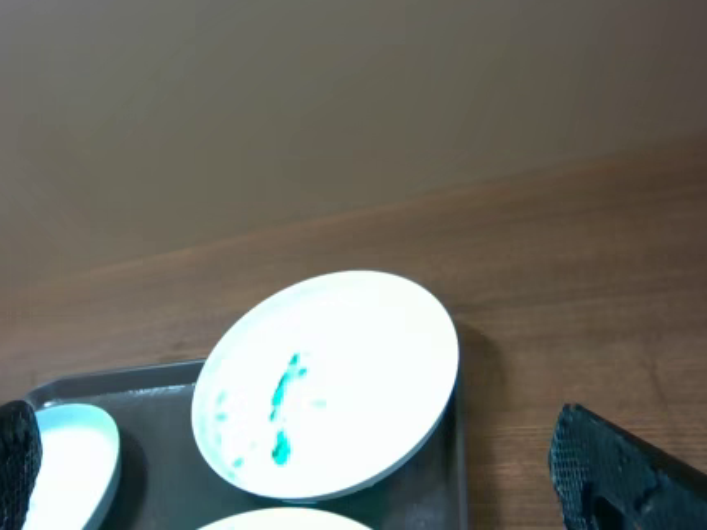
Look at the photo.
The TCP must translate sideways to align with the smeared plate @ (327, 376), by 2 cm to the right.
In the pointing direction, the distance still to close between the jaws and the smeared plate @ (327, 376) is 22 cm.
